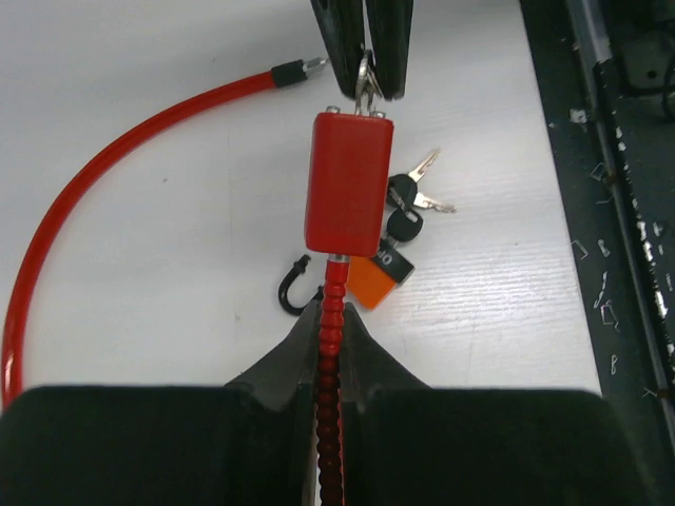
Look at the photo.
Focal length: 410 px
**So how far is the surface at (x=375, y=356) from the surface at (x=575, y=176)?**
About 0.276 meters

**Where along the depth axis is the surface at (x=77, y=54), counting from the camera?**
About 0.367 meters

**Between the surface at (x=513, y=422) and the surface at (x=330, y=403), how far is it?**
About 0.072 meters

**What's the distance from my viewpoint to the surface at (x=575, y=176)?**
About 0.298 meters

